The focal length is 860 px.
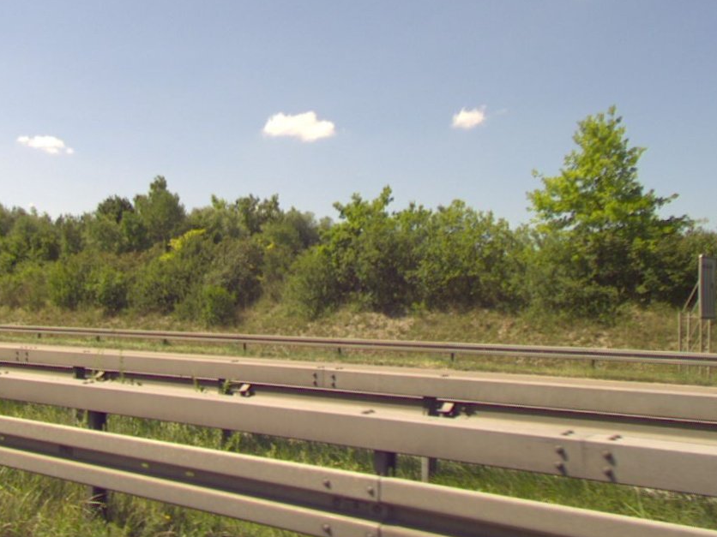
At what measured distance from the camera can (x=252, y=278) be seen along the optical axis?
4222cm

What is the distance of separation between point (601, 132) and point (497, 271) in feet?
21.2

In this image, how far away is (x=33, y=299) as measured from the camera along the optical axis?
48711 millimetres

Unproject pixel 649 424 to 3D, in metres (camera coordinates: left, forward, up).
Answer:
(-1.85, 5.94, -0.99)

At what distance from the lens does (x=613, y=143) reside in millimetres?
33669

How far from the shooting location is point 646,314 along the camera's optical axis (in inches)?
1221

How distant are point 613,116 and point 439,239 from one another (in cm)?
778

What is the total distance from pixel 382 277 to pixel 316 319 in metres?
3.48

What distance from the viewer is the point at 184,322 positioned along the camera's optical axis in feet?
134

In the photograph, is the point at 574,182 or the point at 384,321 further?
the point at 384,321

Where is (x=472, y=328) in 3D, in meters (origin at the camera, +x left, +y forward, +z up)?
(-4.17, 33.28, -2.19)

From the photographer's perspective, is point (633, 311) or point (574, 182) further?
point (574, 182)

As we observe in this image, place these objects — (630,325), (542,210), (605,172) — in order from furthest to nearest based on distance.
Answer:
(542,210), (605,172), (630,325)

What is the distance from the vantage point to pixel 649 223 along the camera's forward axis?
32211 millimetres

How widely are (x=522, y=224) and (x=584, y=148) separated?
4038 mm

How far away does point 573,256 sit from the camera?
33.1 metres

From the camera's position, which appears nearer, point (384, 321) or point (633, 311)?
point (633, 311)

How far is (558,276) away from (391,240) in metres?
7.34

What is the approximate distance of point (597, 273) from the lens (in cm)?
3227

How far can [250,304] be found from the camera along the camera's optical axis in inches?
1593

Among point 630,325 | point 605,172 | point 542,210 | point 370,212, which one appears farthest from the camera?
point 370,212

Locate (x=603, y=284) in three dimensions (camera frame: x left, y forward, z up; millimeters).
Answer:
(-8481, 32153, -582)

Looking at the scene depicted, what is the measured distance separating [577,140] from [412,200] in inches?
289
